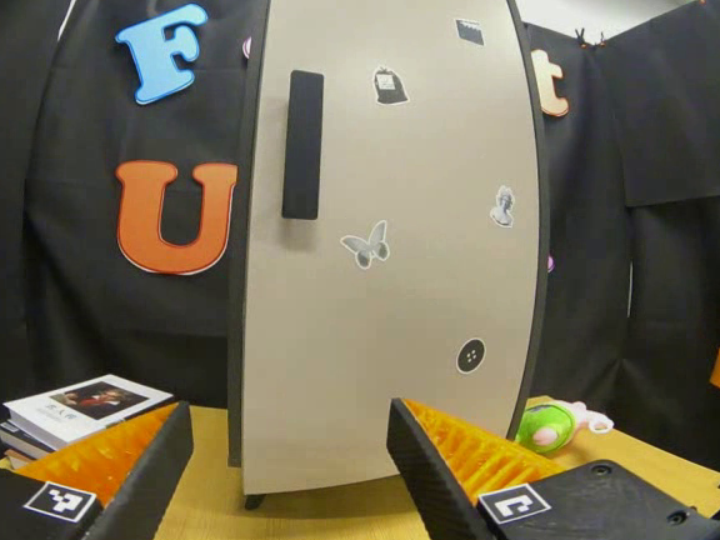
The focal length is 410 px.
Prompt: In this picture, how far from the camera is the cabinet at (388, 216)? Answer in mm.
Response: 375 mm, roughly.

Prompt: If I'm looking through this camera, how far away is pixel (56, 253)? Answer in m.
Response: 0.721 m or so.

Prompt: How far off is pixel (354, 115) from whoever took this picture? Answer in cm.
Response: 35.1 cm.

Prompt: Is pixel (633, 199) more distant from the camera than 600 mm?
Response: Yes

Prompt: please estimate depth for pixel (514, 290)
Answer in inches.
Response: It's about 18.1 in away.

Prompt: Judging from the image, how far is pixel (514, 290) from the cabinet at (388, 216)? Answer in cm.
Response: They're about 20.1 cm apart.

